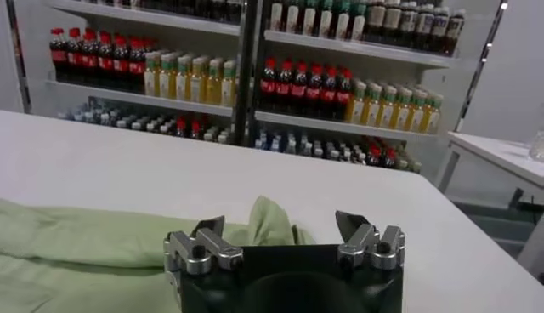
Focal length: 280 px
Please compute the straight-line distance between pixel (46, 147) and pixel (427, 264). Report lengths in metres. 0.6
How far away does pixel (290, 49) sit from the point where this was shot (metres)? 1.5
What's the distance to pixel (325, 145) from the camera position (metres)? 1.5
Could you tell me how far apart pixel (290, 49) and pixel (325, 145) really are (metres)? 0.5
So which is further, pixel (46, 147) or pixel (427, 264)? pixel (46, 147)
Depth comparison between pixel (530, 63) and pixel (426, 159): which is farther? pixel (530, 63)
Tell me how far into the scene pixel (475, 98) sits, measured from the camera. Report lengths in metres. 1.9
